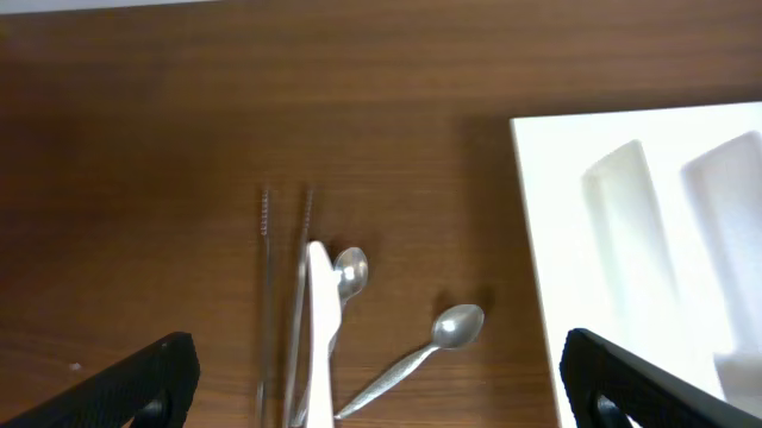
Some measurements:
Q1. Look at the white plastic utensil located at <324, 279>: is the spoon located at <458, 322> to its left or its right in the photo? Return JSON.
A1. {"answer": "right"}

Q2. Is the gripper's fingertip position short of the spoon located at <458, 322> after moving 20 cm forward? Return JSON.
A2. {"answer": false}

